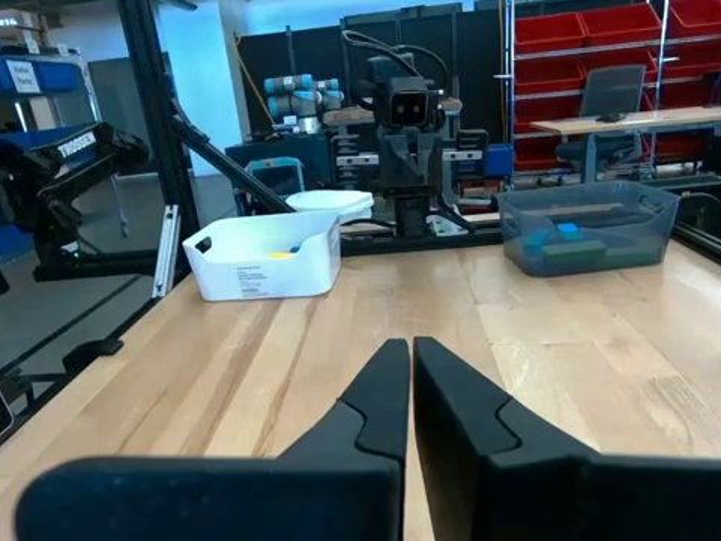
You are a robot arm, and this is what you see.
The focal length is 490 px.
Prompt: Ranking the spot at pixel (x=48, y=444) and the spot at pixel (x=320, y=47) by distance from the camera, which comes out farther?
[A] the spot at pixel (x=48, y=444)
[B] the spot at pixel (x=320, y=47)
Response: B

Prompt: what depth is the spot at pixel (x=319, y=98) at
[A] 5.7 ft
[B] 15.7 ft
[C] 9.5 ft
Response: C

Prompt: Camera-to-spot at pixel (x=93, y=155) range?
[A] 2.7 ft
[B] 0.8 ft
[C] 1.5 ft
[D] 0.5 ft
Response: A

Prompt: Who's closer to the camera, the spot at pixel (x=338, y=430) or the spot at pixel (x=591, y=83)?
[A] the spot at pixel (x=338, y=430)
[B] the spot at pixel (x=591, y=83)
Response: A

Prompt: what depth is the spot at pixel (x=6, y=59) at
[A] 11.2 ft
[B] 2.6 ft
[C] 5.4 ft
[D] 1.3 ft
Response: A

Prompt: Work out how far the spot at pixel (x=6, y=59) is from the spot at pixel (x=338, y=430).
[A] 14.6 ft
[B] 5.4 ft
[C] 24.0 ft
[D] 8.9 ft
Response: A

Prompt: How long would a straight line from the spot at pixel (x=320, y=47) to the spot at pixel (x=93, y=155) be?
[A] 4.9 ft
[B] 13.3 ft
[C] 3.0 ft
[D] 8.1 ft
Response: B

